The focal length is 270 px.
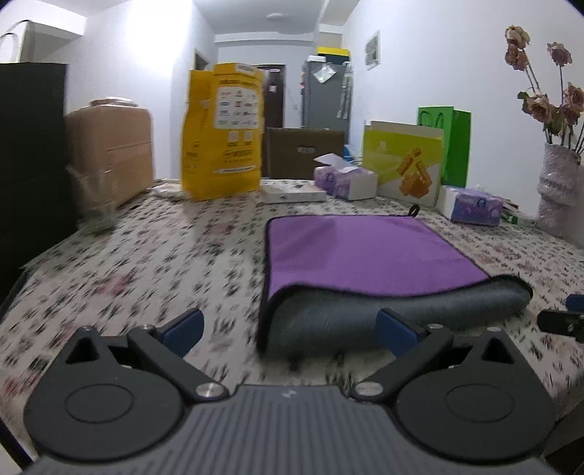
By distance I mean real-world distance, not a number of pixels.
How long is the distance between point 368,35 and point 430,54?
131.4cm

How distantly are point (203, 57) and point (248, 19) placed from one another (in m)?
0.92

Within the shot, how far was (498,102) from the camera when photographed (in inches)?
29.01

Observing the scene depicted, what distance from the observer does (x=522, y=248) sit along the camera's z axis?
0.39m

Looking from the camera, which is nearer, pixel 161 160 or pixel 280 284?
pixel 280 284

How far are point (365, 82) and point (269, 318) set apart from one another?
111.02 inches

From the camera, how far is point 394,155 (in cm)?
62.2

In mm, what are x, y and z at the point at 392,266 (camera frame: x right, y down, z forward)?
(123, 27, 315)

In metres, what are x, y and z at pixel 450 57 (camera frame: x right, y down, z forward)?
(0.812, -0.952, 0.967)

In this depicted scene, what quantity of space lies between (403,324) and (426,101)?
166.2 cm

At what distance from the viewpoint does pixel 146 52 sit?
2.08m

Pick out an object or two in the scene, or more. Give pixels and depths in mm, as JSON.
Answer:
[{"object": "purple-and-grey towel", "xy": [365, 252], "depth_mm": 350}]

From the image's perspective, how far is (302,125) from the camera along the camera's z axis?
3184 millimetres

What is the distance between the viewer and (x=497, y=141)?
31.26 inches

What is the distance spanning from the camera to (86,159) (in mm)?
397

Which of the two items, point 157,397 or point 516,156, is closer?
point 157,397

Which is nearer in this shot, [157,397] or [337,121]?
[157,397]

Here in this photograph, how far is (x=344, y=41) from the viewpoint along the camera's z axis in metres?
2.89
